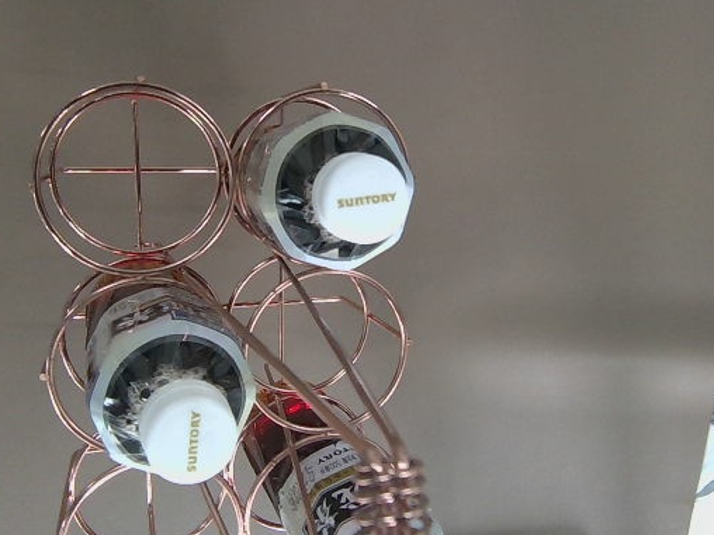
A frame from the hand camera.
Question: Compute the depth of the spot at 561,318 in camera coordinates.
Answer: Somewhere near 60.0 cm.

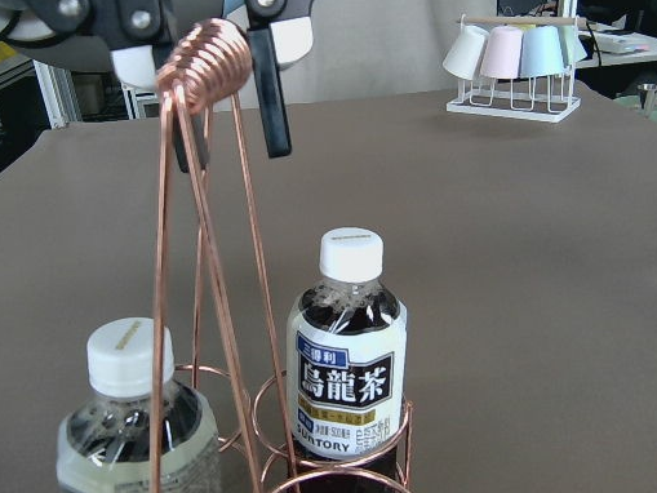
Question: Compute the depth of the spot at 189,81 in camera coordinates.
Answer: Somewhere near 13.9 cm.

